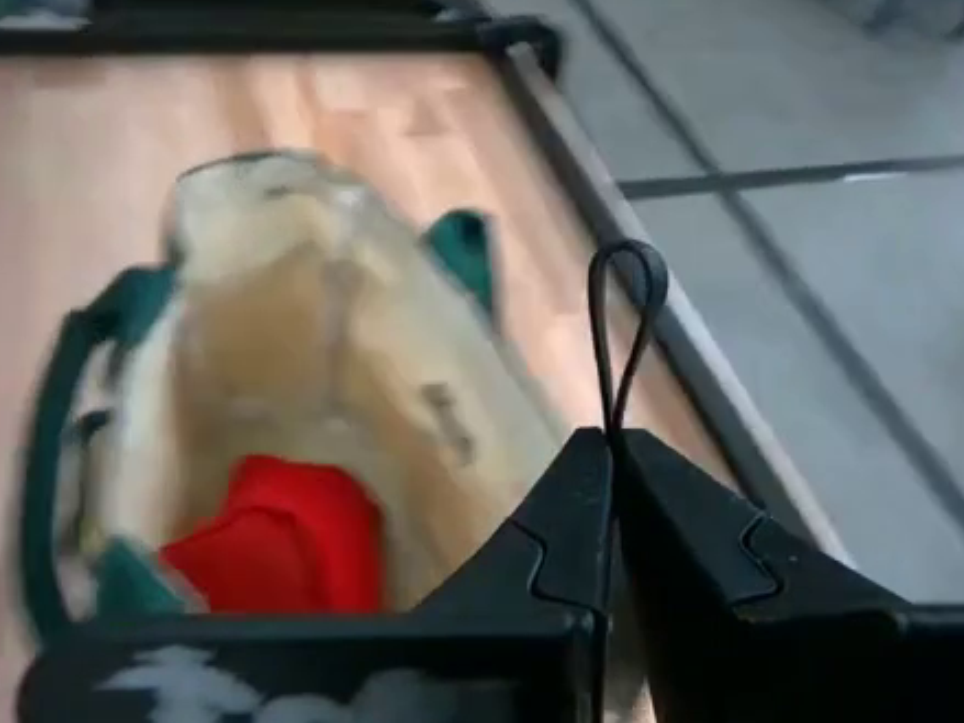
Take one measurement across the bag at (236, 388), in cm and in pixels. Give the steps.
Actual size: about 15.8 cm
Opposite edges: (36, 405), (522, 365)
Size in pixels = sqrt((522 - 36)^2 + (405 - 365)^2) = 488 px
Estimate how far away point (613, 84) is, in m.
2.273
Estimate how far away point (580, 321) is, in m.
0.447
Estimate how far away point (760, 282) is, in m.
1.890
